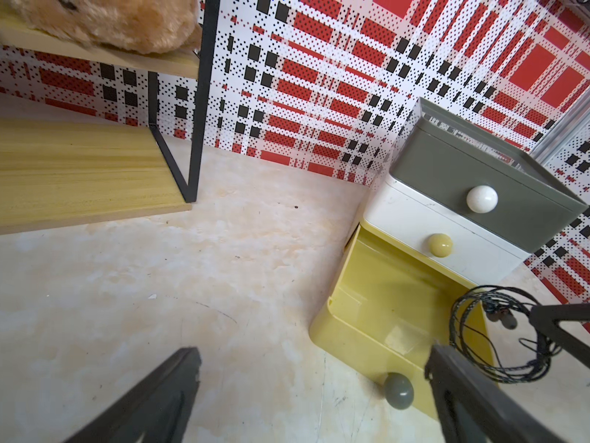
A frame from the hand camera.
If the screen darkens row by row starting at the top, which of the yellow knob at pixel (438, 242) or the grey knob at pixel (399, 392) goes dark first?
the yellow knob

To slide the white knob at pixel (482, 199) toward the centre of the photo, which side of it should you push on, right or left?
right

